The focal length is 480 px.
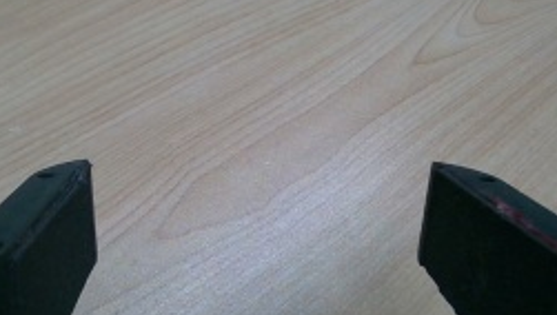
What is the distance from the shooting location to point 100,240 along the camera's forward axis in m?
0.139

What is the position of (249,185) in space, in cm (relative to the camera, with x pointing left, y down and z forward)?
(1.0, 0.9, 15.8)

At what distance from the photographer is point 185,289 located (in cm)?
13.1

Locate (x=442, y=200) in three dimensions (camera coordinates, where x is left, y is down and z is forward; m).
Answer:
(-0.031, 0.008, 0.098)

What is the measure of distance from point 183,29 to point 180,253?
0.386ft

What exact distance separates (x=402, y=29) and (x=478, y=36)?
32mm

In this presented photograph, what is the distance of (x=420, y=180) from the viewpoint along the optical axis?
164 millimetres

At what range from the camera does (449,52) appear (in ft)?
0.704

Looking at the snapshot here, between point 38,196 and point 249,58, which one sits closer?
point 38,196

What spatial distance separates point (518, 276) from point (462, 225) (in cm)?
1.5

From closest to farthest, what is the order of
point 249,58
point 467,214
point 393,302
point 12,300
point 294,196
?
point 12,300, point 467,214, point 393,302, point 294,196, point 249,58

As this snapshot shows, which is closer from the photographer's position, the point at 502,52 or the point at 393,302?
the point at 393,302

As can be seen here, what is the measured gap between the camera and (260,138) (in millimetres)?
173

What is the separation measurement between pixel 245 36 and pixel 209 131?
0.203ft

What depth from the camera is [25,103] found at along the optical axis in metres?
0.178

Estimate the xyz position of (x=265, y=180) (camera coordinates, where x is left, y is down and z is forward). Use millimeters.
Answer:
(5, 8, 160)

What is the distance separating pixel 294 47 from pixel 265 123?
5.0 cm

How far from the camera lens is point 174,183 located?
0.157m

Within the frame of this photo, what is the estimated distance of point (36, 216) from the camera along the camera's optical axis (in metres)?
0.069

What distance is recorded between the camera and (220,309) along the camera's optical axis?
12.8cm

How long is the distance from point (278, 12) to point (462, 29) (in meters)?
0.082

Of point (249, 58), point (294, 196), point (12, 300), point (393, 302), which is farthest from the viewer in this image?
point (249, 58)

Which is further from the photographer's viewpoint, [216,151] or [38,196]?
[216,151]
